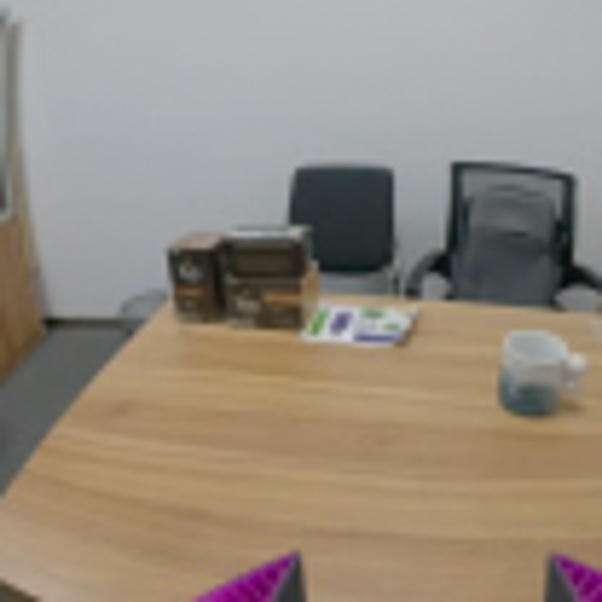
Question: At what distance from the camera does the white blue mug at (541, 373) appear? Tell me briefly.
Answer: 0.596 m, roughly.

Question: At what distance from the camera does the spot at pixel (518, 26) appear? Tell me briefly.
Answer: 1.606 m, roughly.

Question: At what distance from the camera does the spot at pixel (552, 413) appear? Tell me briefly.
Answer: 0.631 m, roughly.

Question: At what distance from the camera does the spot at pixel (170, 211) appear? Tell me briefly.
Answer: 2.284 m, roughly.

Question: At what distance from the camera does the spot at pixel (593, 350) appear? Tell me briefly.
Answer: 0.774 m, roughly.

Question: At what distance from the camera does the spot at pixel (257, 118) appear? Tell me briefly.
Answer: 2.018 m, roughly.

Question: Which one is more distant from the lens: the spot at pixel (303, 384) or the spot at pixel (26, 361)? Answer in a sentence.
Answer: It would be the spot at pixel (26, 361).

